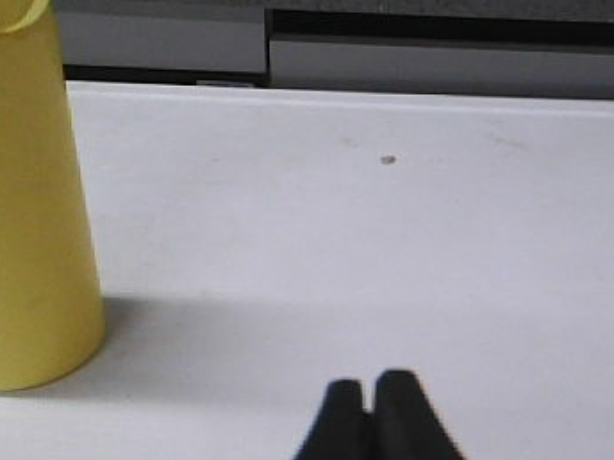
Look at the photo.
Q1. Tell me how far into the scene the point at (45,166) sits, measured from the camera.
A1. Estimated at 31 centimeters.

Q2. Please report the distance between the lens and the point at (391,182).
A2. It's 48 centimeters away.

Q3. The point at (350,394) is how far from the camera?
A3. Maybe 11 centimeters.

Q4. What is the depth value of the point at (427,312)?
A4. 39 centimeters, roughly.

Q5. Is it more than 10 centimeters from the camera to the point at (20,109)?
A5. yes

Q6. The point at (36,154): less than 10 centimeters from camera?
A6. no

